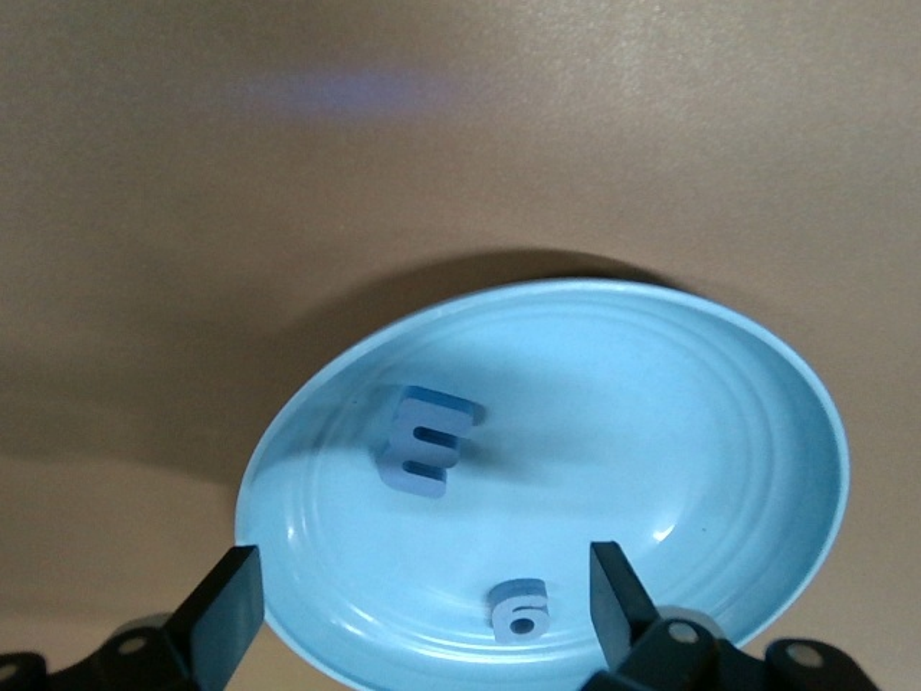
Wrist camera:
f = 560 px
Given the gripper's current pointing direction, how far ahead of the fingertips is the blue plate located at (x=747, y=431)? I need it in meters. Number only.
0.026
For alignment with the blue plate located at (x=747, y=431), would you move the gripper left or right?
right
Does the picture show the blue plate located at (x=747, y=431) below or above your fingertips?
above
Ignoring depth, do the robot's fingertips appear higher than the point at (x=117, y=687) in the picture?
yes
